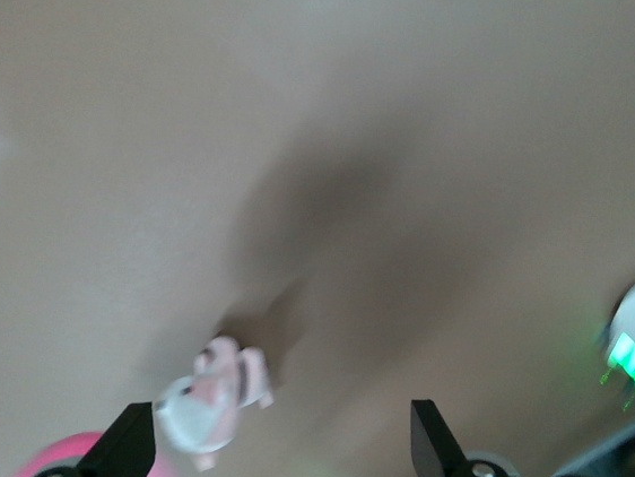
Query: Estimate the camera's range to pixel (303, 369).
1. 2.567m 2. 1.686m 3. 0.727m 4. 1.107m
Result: 3.
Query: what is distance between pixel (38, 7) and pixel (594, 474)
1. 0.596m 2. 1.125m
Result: 2.
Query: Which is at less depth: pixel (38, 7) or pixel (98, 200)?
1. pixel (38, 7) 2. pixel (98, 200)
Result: 1.
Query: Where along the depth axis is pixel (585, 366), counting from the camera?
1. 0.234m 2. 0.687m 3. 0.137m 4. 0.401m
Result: 2.
